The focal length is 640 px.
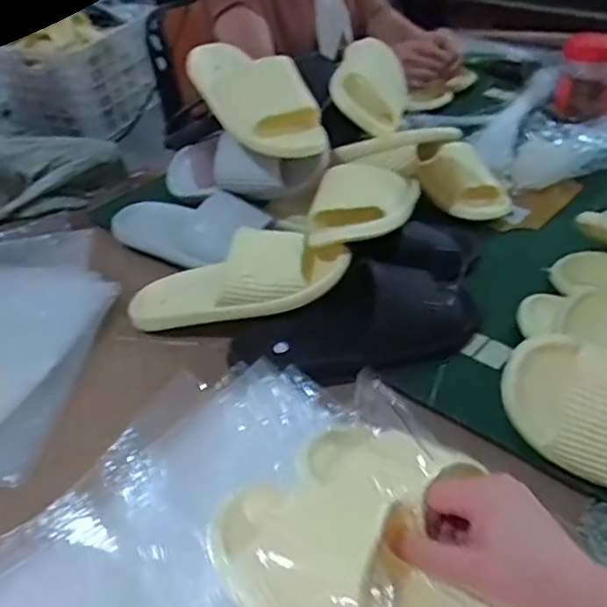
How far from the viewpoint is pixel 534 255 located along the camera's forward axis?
870mm

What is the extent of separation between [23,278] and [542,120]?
744mm

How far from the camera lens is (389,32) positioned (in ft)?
4.101

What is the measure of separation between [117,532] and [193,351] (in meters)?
0.288

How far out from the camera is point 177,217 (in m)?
0.832

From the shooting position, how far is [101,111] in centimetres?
274.8

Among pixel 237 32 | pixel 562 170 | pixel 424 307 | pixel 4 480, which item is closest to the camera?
pixel 4 480

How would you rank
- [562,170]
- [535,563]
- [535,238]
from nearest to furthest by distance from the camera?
[535,563], [535,238], [562,170]

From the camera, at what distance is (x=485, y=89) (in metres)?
1.279

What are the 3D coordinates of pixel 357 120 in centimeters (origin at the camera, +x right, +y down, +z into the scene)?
(6.8, -23.2, 80.6)

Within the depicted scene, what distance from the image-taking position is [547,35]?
1.382 m

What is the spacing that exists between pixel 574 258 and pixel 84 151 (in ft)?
2.415

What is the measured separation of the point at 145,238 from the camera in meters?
0.853

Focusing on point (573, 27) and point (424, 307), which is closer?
point (424, 307)

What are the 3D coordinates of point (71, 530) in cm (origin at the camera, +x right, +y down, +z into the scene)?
(-17.5, 17.1, 47.9)

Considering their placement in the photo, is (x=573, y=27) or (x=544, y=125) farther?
(x=573, y=27)

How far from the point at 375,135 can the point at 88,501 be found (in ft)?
1.810

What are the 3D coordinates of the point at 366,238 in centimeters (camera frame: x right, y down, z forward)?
(7.1, -7.4, 71.8)

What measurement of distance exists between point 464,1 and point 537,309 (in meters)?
1.143

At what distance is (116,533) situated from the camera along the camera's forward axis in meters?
0.493

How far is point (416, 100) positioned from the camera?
4.033 ft

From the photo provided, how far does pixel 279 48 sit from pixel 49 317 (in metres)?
0.791

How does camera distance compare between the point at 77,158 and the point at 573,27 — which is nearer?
the point at 77,158
